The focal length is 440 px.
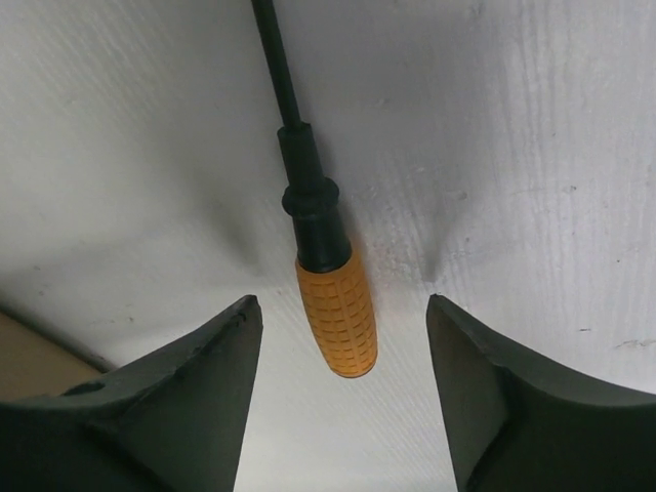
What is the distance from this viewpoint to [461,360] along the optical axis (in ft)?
0.350

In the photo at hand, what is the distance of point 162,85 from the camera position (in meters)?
0.111

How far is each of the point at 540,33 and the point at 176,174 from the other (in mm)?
100

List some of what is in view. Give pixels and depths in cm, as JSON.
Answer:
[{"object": "screwdriver", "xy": [333, 319], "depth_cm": 13.9}]

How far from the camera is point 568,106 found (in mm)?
103

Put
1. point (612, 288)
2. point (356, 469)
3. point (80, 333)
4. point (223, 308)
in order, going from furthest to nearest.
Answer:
point (356, 469)
point (80, 333)
point (223, 308)
point (612, 288)

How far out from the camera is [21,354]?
18.3 centimetres

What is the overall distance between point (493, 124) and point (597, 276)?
7.0 centimetres

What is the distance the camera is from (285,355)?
194 millimetres

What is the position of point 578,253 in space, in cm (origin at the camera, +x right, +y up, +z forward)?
(7.9, -0.2, 13.5)

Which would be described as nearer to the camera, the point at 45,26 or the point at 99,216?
the point at 45,26

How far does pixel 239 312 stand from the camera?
0.414 ft

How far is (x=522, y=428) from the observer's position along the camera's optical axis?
2.74 inches

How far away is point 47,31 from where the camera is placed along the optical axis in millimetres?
104

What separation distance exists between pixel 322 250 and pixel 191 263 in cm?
5.6

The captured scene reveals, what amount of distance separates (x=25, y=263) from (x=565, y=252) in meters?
0.188

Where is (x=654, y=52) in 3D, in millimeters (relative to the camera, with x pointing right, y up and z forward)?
(71, 42, 92)

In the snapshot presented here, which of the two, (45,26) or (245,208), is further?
(245,208)
